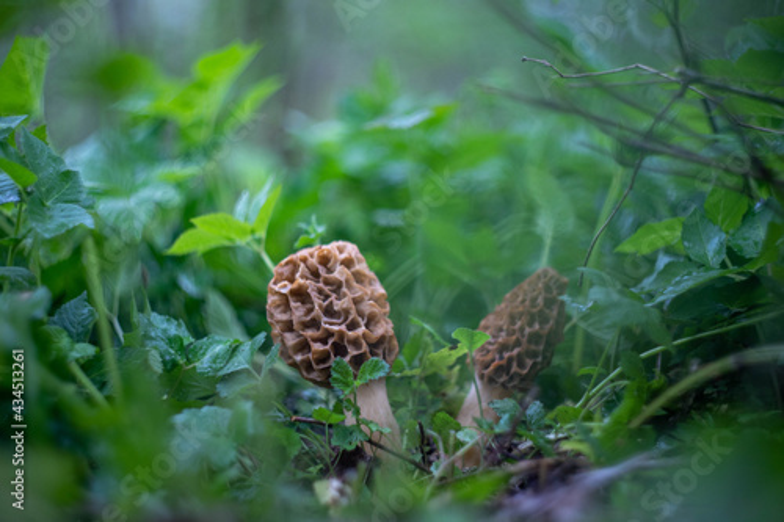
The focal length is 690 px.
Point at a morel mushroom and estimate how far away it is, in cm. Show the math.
Location: (334, 322)
Opposite edges: (300, 251), (394, 444)
Apparent size = sqrt((394 - 300)^2 + (444 - 251)^2) = 215 px
True size: about 10.4 cm
Depth = focal length * true size / apparent size = 690 * 10.4 / 215 = 33.4 cm
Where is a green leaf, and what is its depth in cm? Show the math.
Location: (653, 237)
Opposite edges: (617, 251), (682, 224)
Apparent size = sqrt((682 - 617)^2 + (251 - 224)^2) = 70 px
True size: about 3.5 cm
Depth = focal length * true size / apparent size = 690 * 3.5 / 70 = 34.5 cm
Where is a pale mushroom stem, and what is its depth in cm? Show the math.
Location: (479, 413)
Opposite edges: (466, 466), (486, 383)
Apparent size = sqrt((486 - 466)^2 + (466 - 383)^2) = 85 px
True size: about 4.4 cm
Depth = focal length * true size / apparent size = 690 * 4.4 / 85 = 35.7 cm
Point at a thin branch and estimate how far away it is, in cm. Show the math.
Location: (631, 181)
Opposite edges: (577, 284), (682, 85)
Apparent size = sqrt((682 - 577)^2 + (284 - 85)^2) = 225 px
True size: about 9.7 cm
Depth = focal length * true size / apparent size = 690 * 9.7 / 225 = 29.7 cm
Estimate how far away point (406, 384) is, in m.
0.37
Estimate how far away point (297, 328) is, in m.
0.33
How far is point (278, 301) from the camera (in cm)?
33.5
